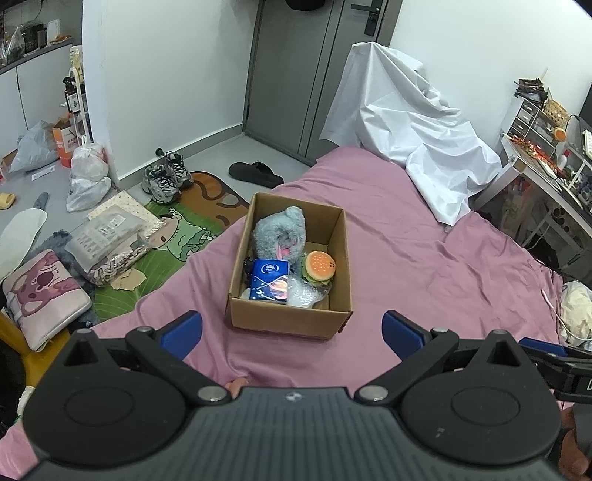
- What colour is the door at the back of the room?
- The door is grey.
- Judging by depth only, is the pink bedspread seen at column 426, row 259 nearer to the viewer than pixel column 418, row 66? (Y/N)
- Y.
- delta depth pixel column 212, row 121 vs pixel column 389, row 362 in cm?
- Around 105.4 cm.
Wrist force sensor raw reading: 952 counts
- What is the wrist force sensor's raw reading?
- 952 counts
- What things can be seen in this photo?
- Cardboard box, toy burger, fuzzy item, pink sheet, shoes, door, desk, plastic bags, green mat
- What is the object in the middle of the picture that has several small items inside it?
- An open cardboard box
